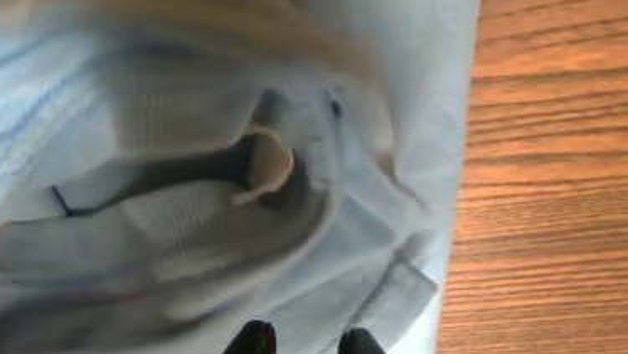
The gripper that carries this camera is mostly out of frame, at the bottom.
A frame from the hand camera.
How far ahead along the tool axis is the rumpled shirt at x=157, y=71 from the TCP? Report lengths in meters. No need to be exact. 0.07 meters.
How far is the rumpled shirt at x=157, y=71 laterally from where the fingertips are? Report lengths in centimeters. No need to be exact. 4 centimeters to the left.
